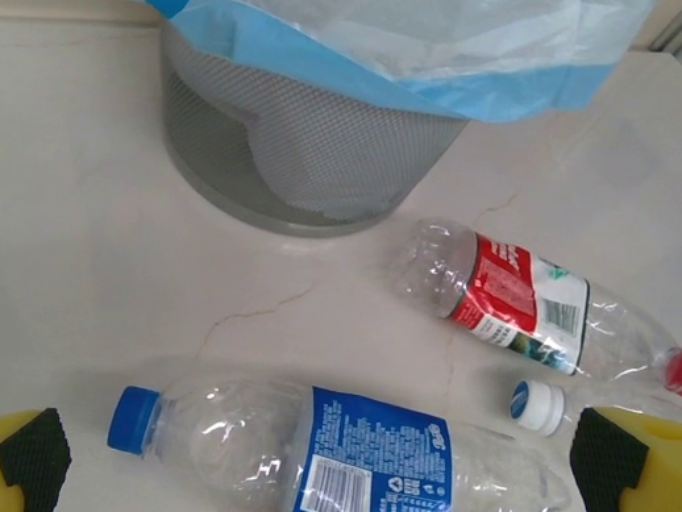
Printing this photo line by line beginning at the top, would the red-labelled bottle near (504, 296) start printing earlier than the blue-labelled bottle near (373, 474)?
yes
Which way should the wrist shift in the image, left or right, to go from hovering above the blue-labelled bottle near (373, 474) to hovering above the red-labelled bottle near (504, 296)?
right
A stop to keep the red-labelled bottle near (504, 296) from being shoved away by the gripper should go on which side of the red-labelled bottle near (504, 296), left or right, in the camera's view?
right
